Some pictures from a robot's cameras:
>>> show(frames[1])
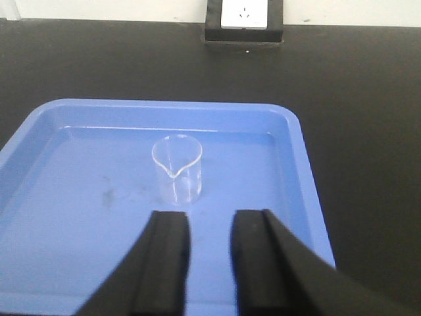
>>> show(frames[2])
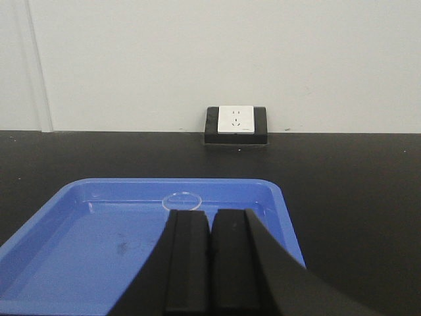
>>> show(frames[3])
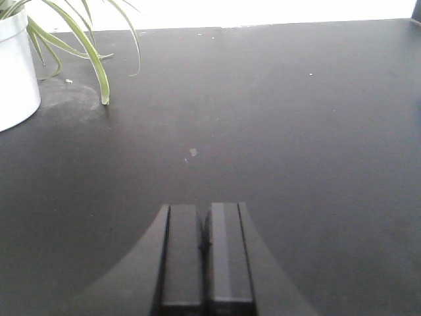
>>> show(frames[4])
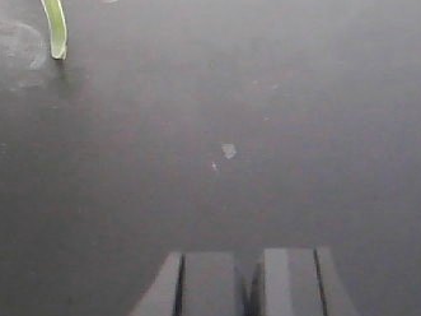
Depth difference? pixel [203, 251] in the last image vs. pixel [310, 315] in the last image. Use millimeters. 216
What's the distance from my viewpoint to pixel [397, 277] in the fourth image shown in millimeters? 290
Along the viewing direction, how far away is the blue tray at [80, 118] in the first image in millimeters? 421
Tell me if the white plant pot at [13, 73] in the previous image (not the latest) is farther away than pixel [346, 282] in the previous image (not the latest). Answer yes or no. yes
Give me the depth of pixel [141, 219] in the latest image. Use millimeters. 335
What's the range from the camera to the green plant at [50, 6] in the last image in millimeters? 501
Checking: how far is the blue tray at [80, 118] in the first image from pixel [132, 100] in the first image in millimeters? 77
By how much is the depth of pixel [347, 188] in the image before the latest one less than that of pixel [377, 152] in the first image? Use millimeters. 61
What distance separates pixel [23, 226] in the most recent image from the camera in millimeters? 339
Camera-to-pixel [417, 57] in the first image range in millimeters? 549
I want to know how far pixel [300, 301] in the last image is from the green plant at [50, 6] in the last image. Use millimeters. 448
